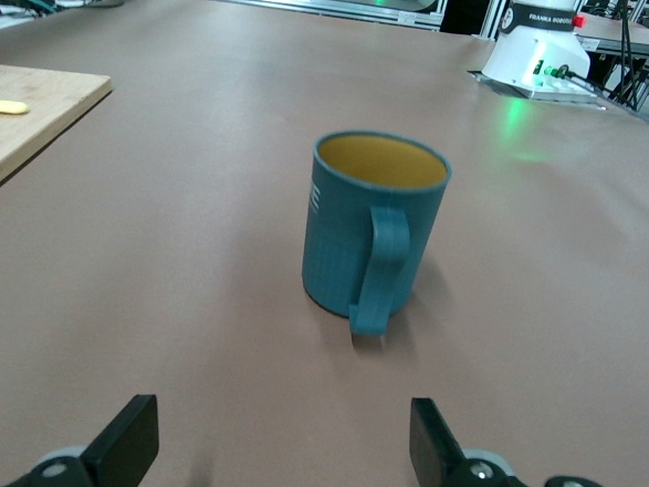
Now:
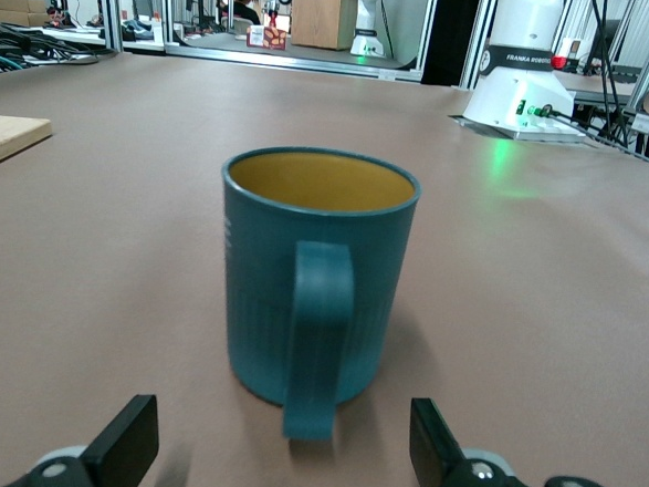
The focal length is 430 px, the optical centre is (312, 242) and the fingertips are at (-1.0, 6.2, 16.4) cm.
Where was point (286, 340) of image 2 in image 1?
[355, 272]
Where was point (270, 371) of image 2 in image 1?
[339, 293]
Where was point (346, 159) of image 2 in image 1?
[396, 142]
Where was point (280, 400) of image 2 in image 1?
[346, 313]
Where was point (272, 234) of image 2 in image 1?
[351, 201]
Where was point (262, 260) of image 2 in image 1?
[342, 218]
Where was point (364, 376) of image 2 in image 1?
[402, 298]
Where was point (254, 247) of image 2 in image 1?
[337, 209]
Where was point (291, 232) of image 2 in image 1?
[365, 201]
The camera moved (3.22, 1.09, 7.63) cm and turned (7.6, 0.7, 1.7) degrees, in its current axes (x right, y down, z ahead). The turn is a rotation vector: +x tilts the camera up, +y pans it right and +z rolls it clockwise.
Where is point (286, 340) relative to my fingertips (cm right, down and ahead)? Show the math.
In image 1: (355, 272)
Lens distortion: small
Without the rotation = (355, 272) rotated by (-7.6, -0.7, -1.7) degrees = (352, 329)
Disparity in x = 352 − 286 = 66 px
Pixels from centre = 352 − 312 = 40 px
Depth = (focal length × move right − pixels from centre × move ahead) ÷ disparity = (430 × 3.22 − 40 × 7.63) ÷ 66 = (1384.6 − 305.2) ÷ 66 = 1079.4 ÷ 66 = 16.4 cm
Right of the camera = (x − centre x) × depth ÷ focal length = (286 − 312) × 16.4 ÷ 430 = -1.0 cm
Down from the camera = (y − centre y) × depth ÷ focal length = (340 − 242) × 16.4 ÷ 430 = 3.7 cm
From the fingertips = (right, down, depth) − fingertips = (-1.0, 3.7, 16.4) − (-1.0, 6.2, 16.4) = (0.0, -2.5, 0.0) cm
If I closed now, would that point be between the fingertips? no
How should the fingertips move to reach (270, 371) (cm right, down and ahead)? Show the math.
In image 1: (339, 293)
Lens distortion: small
Without the rotation = (339, 293) rotated by (-7.6, -0.7, -1.7) degrees = (337, 351)
Disparity in x = 337 − 270 = 67 px
Pixels from centre = 337 − 312 = 25 px
Depth = (focal length × move right − pixels from centre × move ahead) ÷ disparity = (430 × 3.22 − 25 × 7.63) ÷ 67 = (1384.6 − 190.75) ÷ 67 = 1193.85 ÷ 67 = 17.8 cm
Right of the camera = (x − centre x) × depth ÷ focal length = (270 − 312) × 17.8 ÷ 430 = -1.7 cm
Down from the camera = (y − centre y) × depth ÷ focal length = (371 − 242) × 17.8 ÷ 430 = 5.3 cm
From the fingertips = (right, down, depth) − fingertips = (-1.7, 5.3, 17.8) − (-1.0, 6.2, 16.4) = (-0.7, -0.9, 1.4) cm
If I closed now, would that point be between the fingertips? maybe
